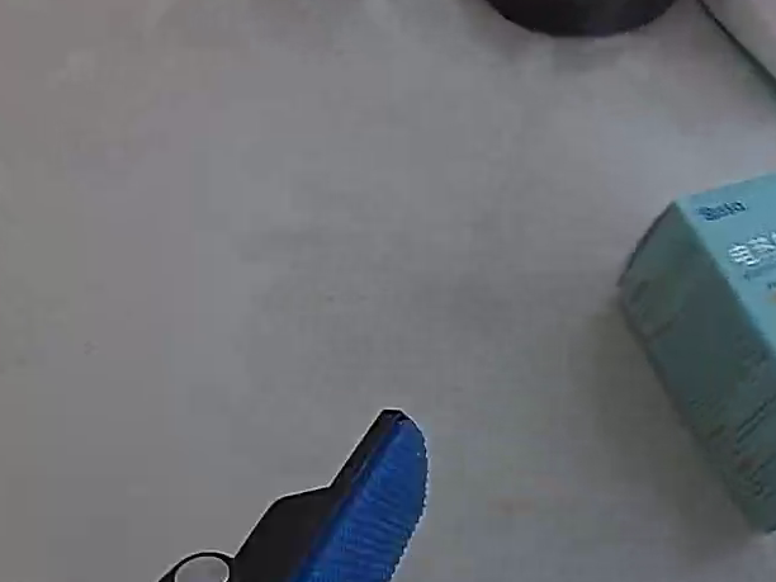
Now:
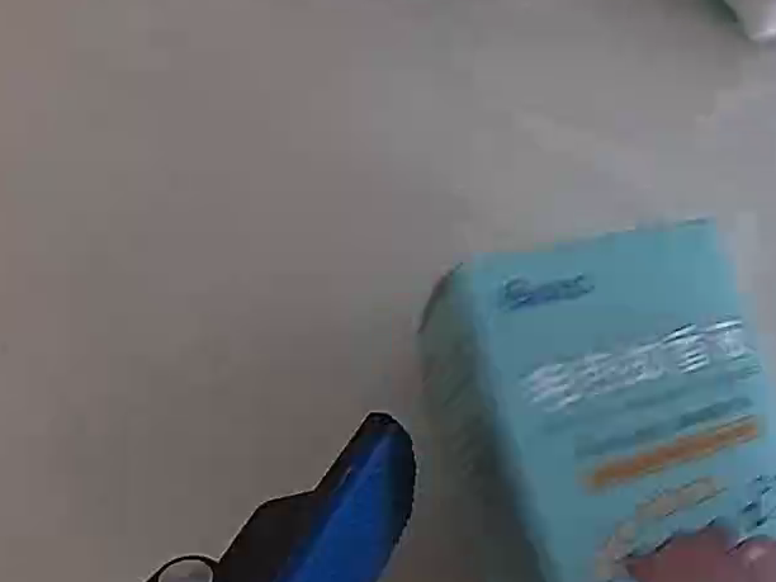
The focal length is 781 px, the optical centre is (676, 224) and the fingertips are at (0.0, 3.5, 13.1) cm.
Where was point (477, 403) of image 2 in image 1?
[700, 276]
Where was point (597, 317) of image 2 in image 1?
[753, 222]
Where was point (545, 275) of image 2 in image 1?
[719, 203]
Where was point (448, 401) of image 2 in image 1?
[660, 304]
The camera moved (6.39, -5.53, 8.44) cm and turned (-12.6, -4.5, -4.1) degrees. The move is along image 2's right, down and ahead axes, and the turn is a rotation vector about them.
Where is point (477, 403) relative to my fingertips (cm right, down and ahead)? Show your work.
Match in image 1: (700, 276)
Lens distortion: small
Corrected for the turn = (700, 276) rotated by (12.6, 4.5, 4.1) degrees = (765, 107)
Parallax in y = 107 - 403 = -296 px
Pixels from centre = 107 - 224 = -117 px
Depth = (focal length · move down - pixels from centre · move ahead) / parallax = (781 · (-5.53) - (-117) · 8.44) / (-296) = (-4318.93 - (-987.48)) / (-296) = -3331.45 / (-296) = 11.3 cm
Right of the camera ≈ -3.0 cm
Down from the camera ≈ 2.7 cm
From the fingertips = (right, down, depth) - fingertips = (-3.0, 2.7, 11.3) - (0.0, 3.5, 13.1) = (-3.0, -0.8, -1.8) cm
Is that point where the fingertips would close? maybe
